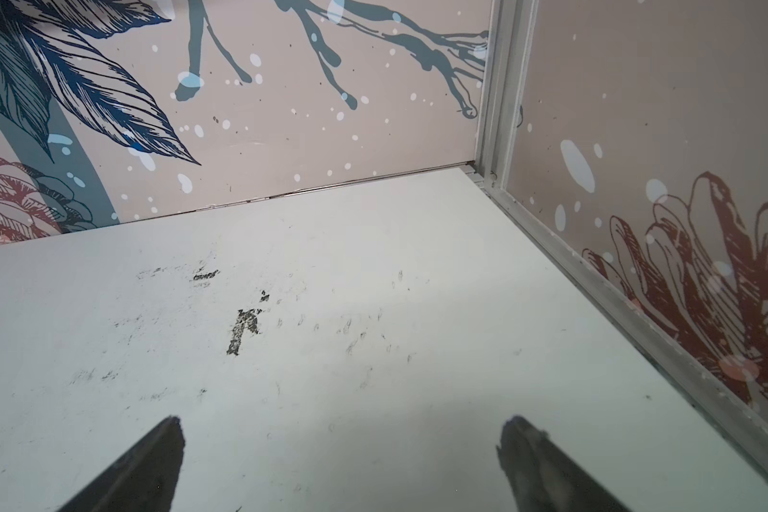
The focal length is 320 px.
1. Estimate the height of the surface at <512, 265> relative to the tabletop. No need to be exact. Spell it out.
zero millimetres
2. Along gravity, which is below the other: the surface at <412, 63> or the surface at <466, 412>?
the surface at <466, 412>
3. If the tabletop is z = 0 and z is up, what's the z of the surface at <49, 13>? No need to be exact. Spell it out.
two hundred twenty-four millimetres
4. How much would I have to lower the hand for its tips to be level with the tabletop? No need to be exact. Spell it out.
one hundred seven millimetres
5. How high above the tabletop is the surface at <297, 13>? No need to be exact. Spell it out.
one hundred ninety-two millimetres
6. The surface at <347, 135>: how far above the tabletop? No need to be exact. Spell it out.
forty-eight millimetres
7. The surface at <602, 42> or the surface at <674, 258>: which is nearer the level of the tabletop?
the surface at <674, 258>
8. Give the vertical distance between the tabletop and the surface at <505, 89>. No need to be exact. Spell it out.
eighty-four millimetres
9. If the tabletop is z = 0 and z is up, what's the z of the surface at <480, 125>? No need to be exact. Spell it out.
thirty-seven millimetres
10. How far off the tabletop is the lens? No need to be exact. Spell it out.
two hundred four millimetres
